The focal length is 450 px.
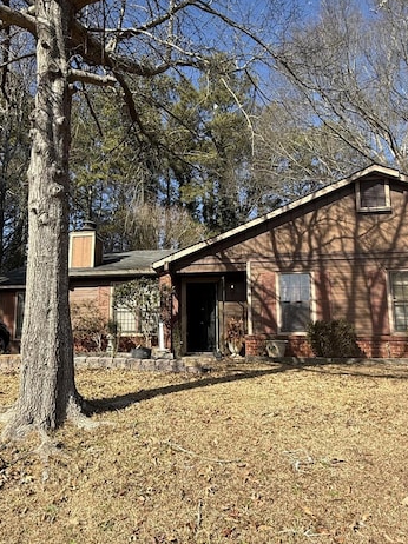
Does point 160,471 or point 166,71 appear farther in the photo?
point 166,71

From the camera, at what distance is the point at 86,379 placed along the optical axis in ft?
24.0

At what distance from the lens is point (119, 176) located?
19961mm

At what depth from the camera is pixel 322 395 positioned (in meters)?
6.59

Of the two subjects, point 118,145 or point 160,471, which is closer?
point 160,471

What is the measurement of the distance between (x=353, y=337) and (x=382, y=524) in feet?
30.3

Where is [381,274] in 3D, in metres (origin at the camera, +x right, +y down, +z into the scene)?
(4.58, 0.12, 12.26)

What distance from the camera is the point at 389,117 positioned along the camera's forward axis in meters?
18.9

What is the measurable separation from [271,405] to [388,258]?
785 centimetres

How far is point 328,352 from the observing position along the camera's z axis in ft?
39.2

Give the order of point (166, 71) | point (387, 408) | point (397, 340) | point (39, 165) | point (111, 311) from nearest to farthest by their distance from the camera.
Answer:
point (39, 165) < point (387, 408) < point (166, 71) < point (397, 340) < point (111, 311)

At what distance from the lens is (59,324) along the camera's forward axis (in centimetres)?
468

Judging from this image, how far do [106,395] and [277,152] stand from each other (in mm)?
14235

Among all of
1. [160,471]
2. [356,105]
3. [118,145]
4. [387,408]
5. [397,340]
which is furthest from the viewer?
[356,105]

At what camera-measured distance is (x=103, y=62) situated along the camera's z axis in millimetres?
6323

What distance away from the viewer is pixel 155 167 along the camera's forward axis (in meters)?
8.78

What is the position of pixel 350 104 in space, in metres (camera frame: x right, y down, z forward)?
(5.59, -6.46, 18.42)

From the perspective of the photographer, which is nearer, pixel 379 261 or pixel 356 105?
pixel 379 261

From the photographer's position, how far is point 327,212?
41.9ft

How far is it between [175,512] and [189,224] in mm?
20726

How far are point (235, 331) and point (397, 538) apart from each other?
34.2ft

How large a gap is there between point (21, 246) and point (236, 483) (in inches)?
986

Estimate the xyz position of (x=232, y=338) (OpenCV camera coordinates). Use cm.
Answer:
(78, 195, 1297)
